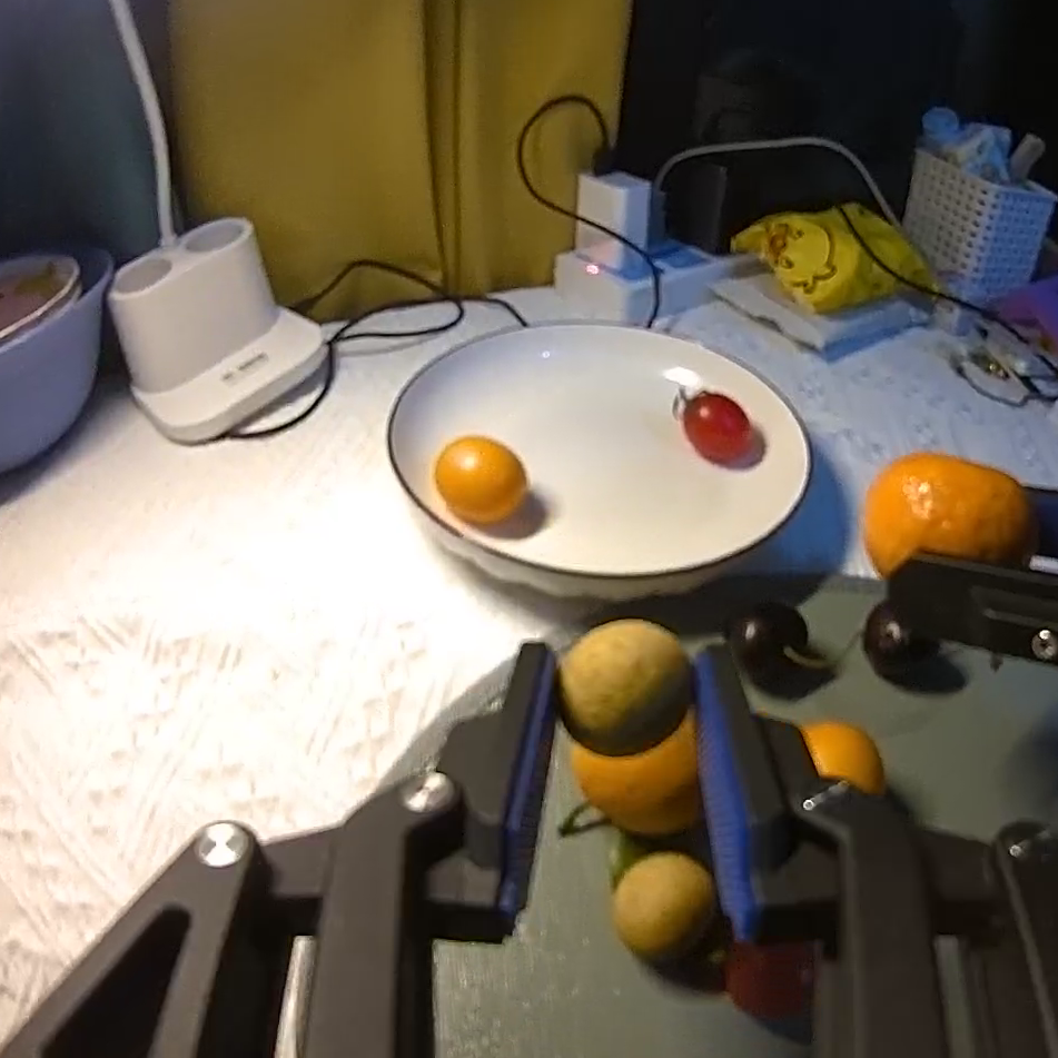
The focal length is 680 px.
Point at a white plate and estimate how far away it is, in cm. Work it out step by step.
Position in the image: (628, 514)
Edges: (388, 443), (808, 479)
Size in pixels = √((808 − 388)² + (479 − 443)²) = 422 px
Actual size ≈ 17.1 cm
Distance from the camera = focal length × actual size ÷ size in pixels = 680 × 17.1 ÷ 422 = 27.6 cm
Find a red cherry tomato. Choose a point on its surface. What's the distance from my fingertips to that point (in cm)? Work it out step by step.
Where the fingertips would meet: at (619, 676), depth ≈ 13.1 cm
Red cherry tomato: at (714, 424), depth ≈ 29.6 cm
Ahead = object depth − fingertip depth = 29.6 − 13.1 = 16.5 cm
Right of the fingertips ≈ 4.2 cm
Down from the fingertips ≈ -6.7 cm
Distance = √(ahead² + right² + down²) = √(16.5² + 4.2² + (-6.7)²) = 18.3 cm
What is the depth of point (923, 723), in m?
0.212
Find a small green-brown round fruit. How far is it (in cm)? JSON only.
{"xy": [622, 680], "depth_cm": 11.1}
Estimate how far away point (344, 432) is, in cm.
31.0
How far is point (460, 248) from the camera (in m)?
0.417
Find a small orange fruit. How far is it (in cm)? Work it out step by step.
Position in the image: (480, 478)
Edges: (446, 446), (512, 512)
Size in pixels = √((512 − 446)² + (512 − 446)²) = 93 px
Actual size ≈ 3.6 cm
Distance from the camera = focal length × actual size ÷ size in pixels = 680 × 3.6 ÷ 93 = 26.3 cm
